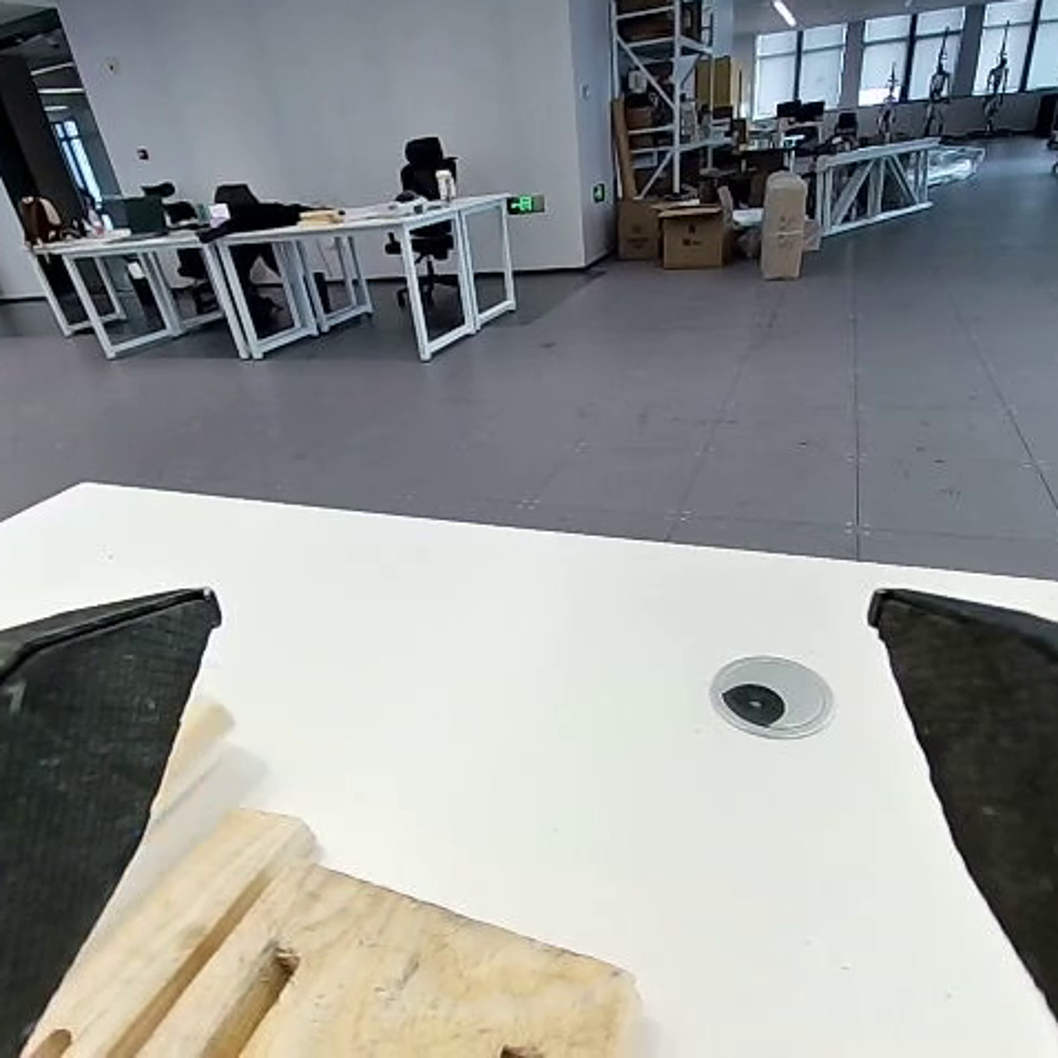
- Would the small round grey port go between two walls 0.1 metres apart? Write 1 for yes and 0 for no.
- 1
